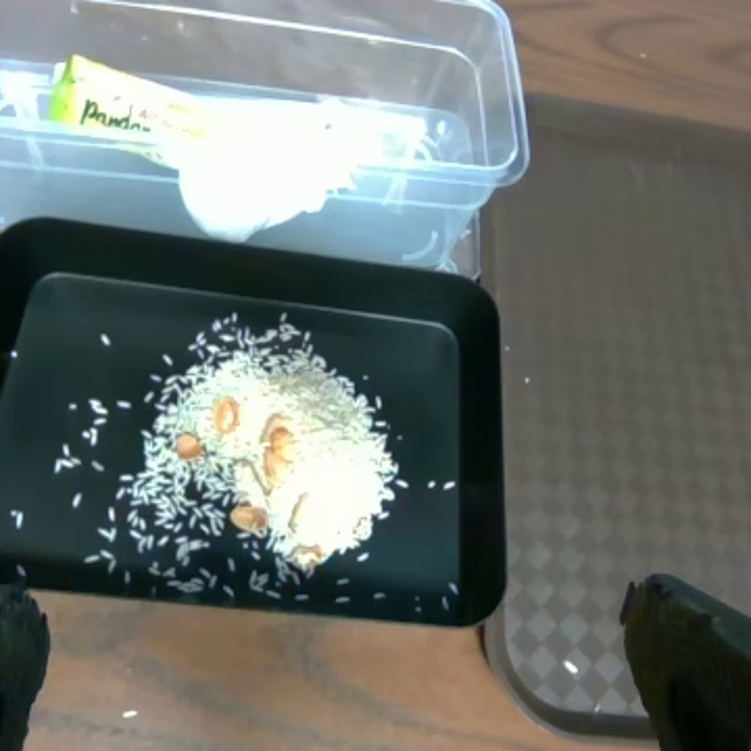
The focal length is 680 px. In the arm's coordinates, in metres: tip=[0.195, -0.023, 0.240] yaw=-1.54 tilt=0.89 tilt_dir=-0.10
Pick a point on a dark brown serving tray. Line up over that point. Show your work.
Dark brown serving tray: at (733, 459)
Spot straight below the gripper: (241, 662)
Offset right in the image: about 0.282 m
Offset up in the image: about 0.111 m
Image right, in the arm's axes = (cos(yaw), sin(yaw)) = (cos(-1.54), sin(-1.54)) = (0.031, -1.000)
Image up, in the arm's axes = (-sin(yaw), cos(yaw)) = (1.000, 0.031)
Move = offset right * image right + offset up * image up = 0.282 * (0.031, -1.000) + 0.111 * (1.000, 0.031) = (0.120, -0.279) m
Target = tip + move = (0.195, -0.023) + (0.120, -0.279) = (0.315, -0.302) m
Length of the move = sqrt(0.120^2 + (-0.279)^2) = 0.304 m
Lined up before moving (within 0.02 m)? 0.304 >= 0.02, so no
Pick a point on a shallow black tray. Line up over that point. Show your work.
Shallow black tray: at (80, 282)
Spot straight below the gripper: (241, 662)
Offset right in the image: about -0.103 m
Offset up in the image: about 0.198 m
Image right, in the arm's axes = (cos(yaw), sin(yaw)) = (cos(-1.54), sin(-1.54)) = (0.031, -1.000)
Image up, in the arm's axes = (-sin(yaw), cos(yaw)) = (1.000, 0.031)
Move = offset right * image right + offset up * image up = -0.103 * (0.031, -1.000) + 0.198 * (1.000, 0.031) = (0.195, 0.109) m
Target = tip + move = (0.195, -0.023) + (0.195, 0.109) = (0.390, 0.086) m
Length of the move = sqrt(0.195^2 + 0.109^2) = 0.223 m
Lined up before moving (within 0.02 m)? 0.223 >= 0.02, so no
